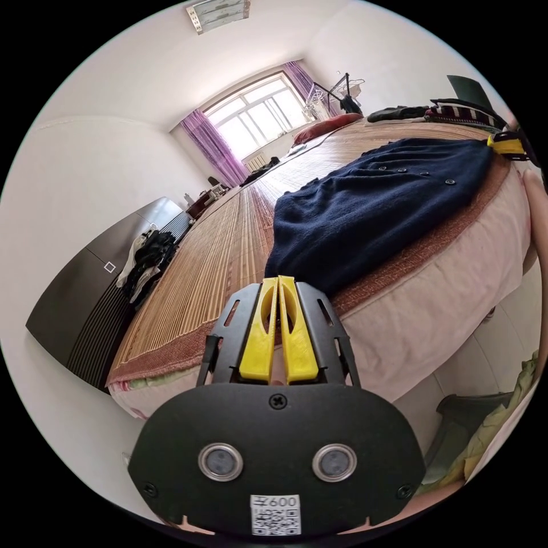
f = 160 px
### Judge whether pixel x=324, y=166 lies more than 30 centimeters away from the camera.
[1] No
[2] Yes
[2]

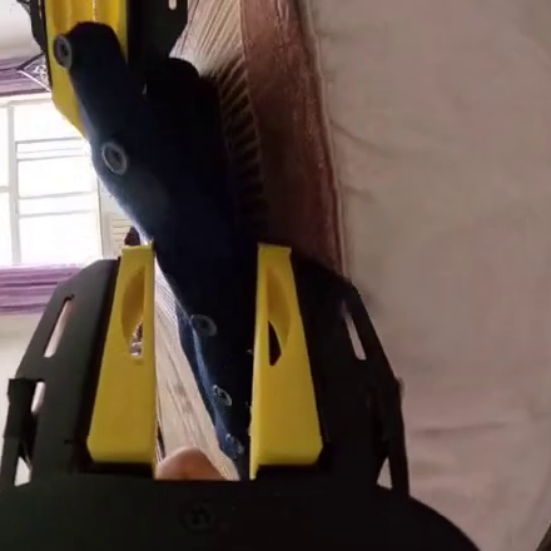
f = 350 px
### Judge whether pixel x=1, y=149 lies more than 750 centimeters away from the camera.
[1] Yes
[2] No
[2]

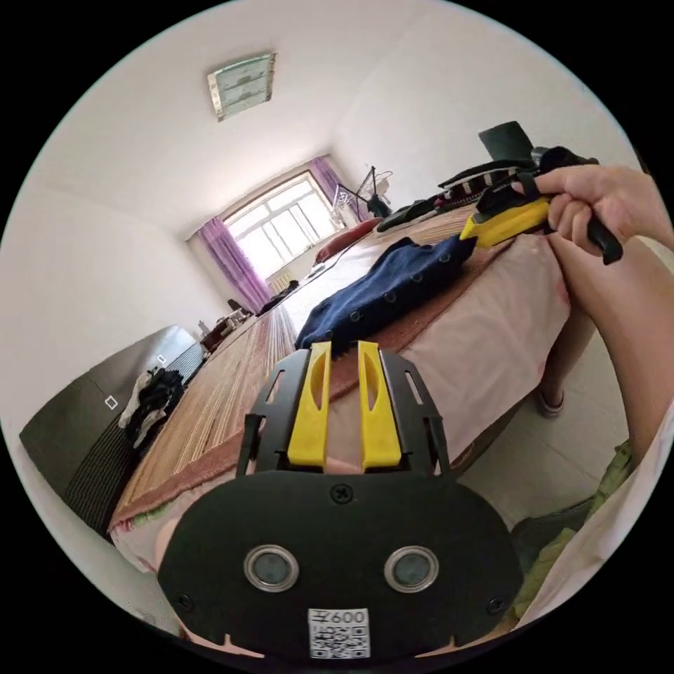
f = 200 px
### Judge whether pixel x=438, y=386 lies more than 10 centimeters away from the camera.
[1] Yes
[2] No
[1]

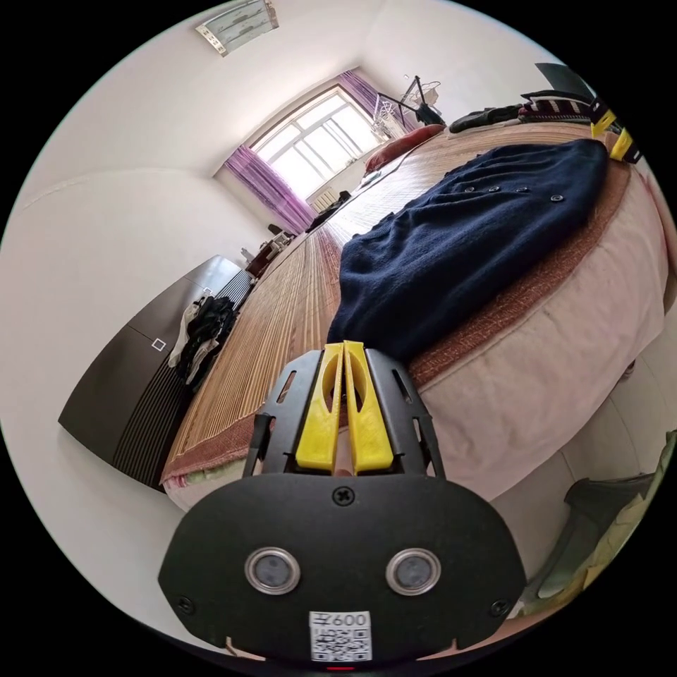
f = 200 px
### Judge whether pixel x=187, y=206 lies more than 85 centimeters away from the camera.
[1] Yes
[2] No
[1]

